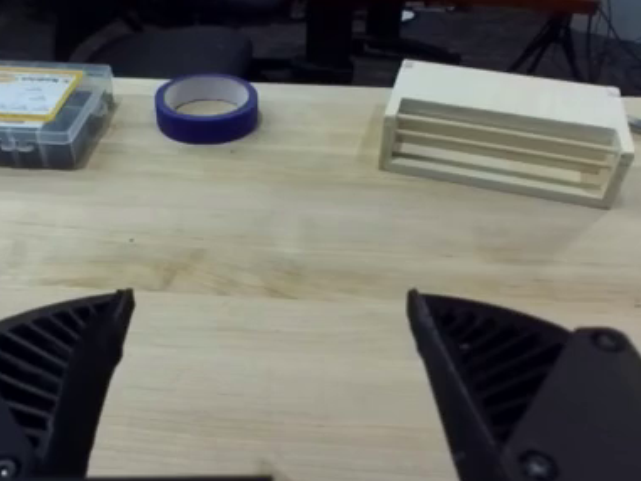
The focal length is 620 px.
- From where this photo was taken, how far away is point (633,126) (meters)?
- Depth: 0.599 meters.
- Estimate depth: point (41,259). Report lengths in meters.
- Around 0.413 meters.
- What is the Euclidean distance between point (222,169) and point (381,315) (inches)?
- Straight line: 7.8 inches.
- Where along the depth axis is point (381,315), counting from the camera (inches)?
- 15.6 inches from the camera.
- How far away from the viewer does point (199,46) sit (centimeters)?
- Somewhere near 174.7 centimeters.
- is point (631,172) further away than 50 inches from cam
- nope
